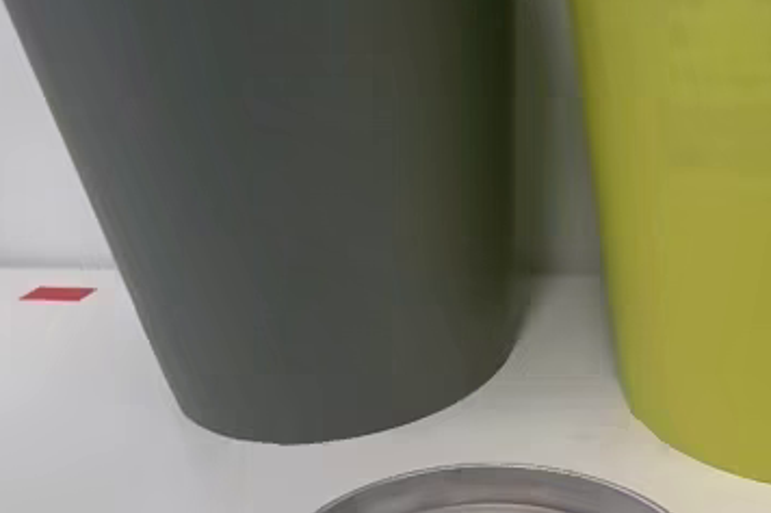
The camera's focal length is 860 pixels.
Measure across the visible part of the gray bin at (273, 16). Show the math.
Real size: about 16.4 cm
Edges: (35, 67), (512, 67)
Apparent size = 512 - 35 = 477 px
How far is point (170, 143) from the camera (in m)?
0.27
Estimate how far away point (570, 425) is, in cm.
32.4
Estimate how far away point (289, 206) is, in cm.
27.8
